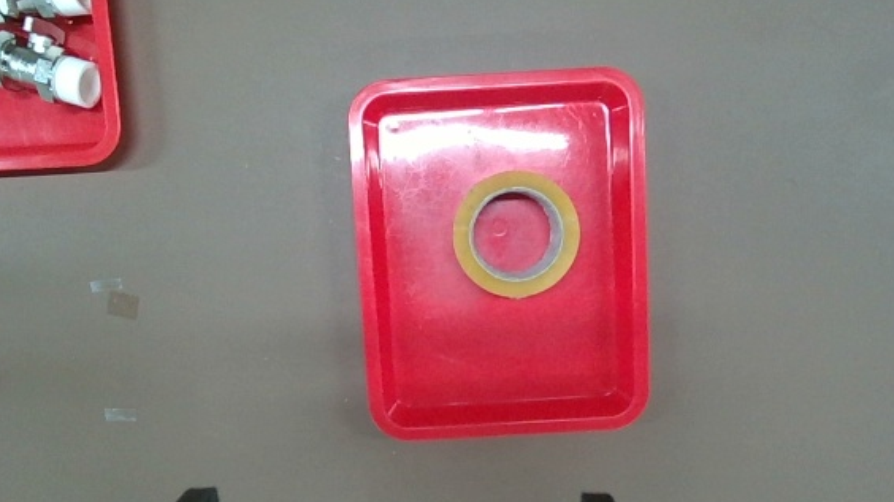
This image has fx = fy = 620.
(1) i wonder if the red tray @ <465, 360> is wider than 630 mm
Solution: No.
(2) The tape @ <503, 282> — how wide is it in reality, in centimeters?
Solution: 11.2 cm.
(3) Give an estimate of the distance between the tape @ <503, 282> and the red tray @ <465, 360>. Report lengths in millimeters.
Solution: 100 mm.
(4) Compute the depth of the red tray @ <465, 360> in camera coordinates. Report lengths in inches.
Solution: 23.8 in.
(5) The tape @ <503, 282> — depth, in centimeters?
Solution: 54.7 cm.
